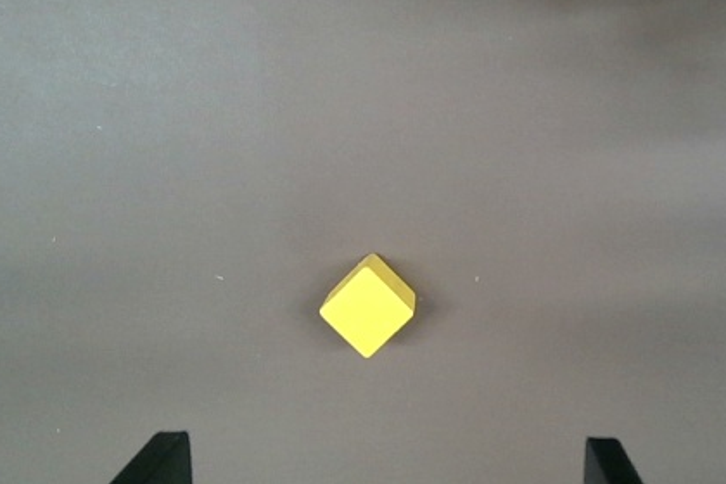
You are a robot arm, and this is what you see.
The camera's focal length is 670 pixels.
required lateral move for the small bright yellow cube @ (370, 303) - left
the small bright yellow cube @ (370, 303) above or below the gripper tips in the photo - above
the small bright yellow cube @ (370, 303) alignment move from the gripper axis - 0.033 meters to the left, 0.039 meters down
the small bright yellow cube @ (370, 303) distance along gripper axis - 0.297 meters
